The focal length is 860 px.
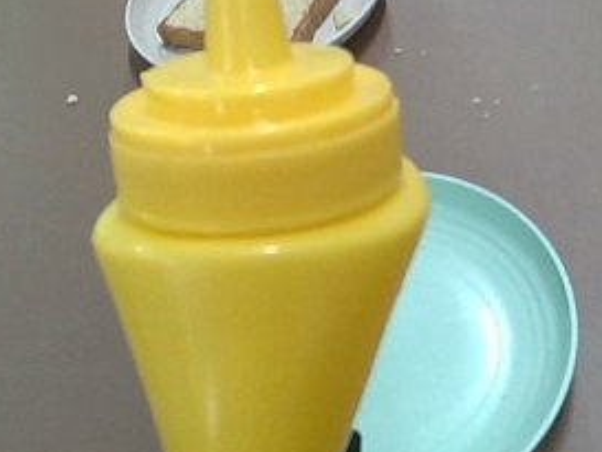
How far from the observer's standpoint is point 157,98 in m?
0.110

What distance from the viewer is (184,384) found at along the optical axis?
0.112 metres

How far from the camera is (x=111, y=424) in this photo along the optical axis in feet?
1.524

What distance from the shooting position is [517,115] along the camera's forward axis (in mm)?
522

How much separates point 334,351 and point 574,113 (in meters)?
0.440

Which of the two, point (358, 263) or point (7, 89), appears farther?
point (7, 89)

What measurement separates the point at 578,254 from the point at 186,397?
37.9cm

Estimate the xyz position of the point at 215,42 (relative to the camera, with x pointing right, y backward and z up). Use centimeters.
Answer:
(-1.1, -11.0, 2.4)

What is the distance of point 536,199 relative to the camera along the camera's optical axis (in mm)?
482

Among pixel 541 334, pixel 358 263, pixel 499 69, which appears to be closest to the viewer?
pixel 358 263

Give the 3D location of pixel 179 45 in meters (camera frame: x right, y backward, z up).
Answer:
(-0.087, -0.620, 0.131)

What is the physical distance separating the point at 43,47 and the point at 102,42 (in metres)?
0.051

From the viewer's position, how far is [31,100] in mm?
645

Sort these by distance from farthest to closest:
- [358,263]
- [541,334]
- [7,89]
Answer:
[7,89], [541,334], [358,263]

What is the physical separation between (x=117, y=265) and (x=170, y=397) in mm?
19

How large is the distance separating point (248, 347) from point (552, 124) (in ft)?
1.447

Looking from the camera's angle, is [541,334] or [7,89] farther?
[7,89]

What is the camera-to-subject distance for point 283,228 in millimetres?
106

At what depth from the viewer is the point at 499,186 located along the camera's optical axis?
49.4 cm

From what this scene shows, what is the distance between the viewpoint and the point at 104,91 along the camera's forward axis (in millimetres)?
632

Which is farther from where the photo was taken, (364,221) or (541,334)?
(541,334)

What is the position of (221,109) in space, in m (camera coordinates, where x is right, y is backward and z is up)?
(-0.010, -0.105, 0.014)
